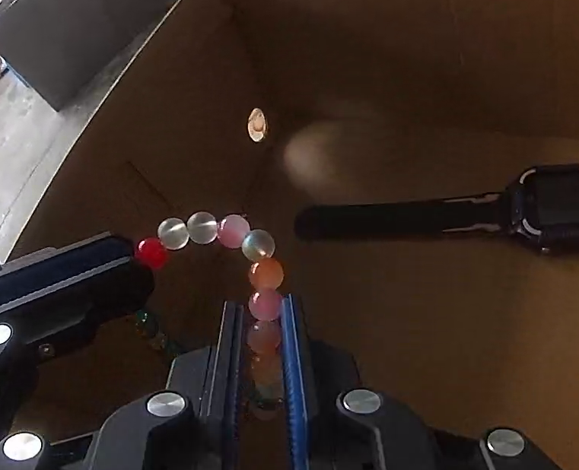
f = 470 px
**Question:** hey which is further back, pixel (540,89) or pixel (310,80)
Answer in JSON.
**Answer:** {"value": "pixel (310,80)"}

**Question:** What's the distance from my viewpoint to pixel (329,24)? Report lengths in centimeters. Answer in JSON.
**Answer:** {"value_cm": 21.4}

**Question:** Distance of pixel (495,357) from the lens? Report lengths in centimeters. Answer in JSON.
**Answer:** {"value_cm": 18.1}

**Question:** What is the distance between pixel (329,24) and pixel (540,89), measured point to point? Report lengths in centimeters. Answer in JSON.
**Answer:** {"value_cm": 11.0}

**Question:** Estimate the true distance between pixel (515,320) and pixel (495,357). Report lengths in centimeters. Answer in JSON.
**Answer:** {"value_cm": 1.9}

